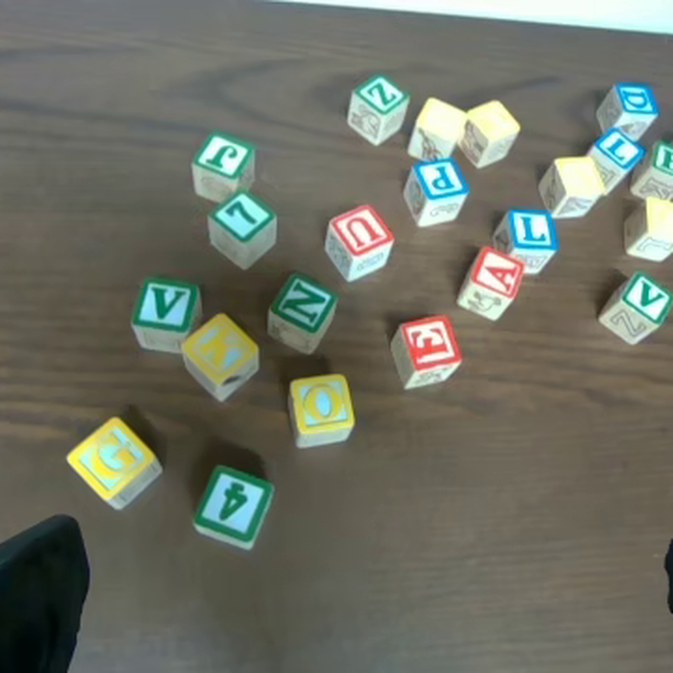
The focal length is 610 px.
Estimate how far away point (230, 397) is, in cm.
34.3
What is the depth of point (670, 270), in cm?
43.8
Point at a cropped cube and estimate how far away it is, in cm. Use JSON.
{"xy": [357, 232], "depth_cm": 36.8}
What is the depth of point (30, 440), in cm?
31.5
